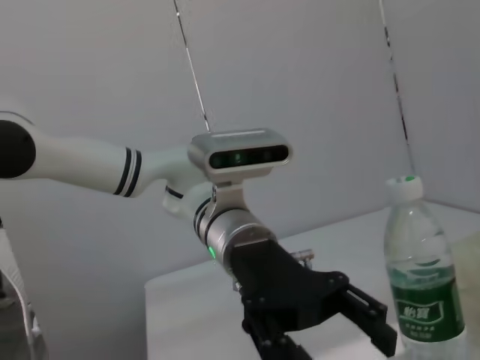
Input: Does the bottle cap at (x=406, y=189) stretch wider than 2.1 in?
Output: no
